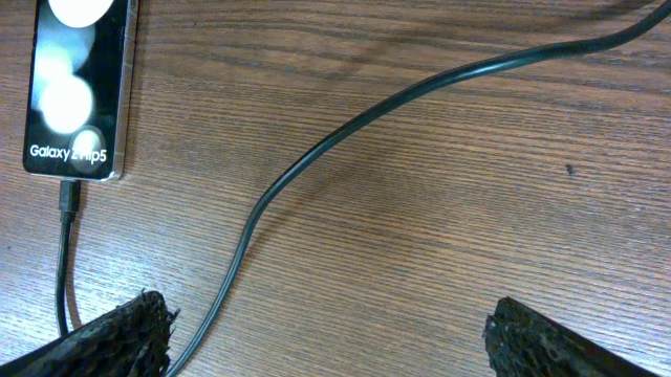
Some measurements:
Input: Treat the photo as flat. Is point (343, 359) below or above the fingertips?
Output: Below
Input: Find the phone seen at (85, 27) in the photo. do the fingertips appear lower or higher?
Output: Lower
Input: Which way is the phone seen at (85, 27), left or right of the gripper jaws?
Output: Left
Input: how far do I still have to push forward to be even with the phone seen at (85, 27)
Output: About 14.6 centimeters
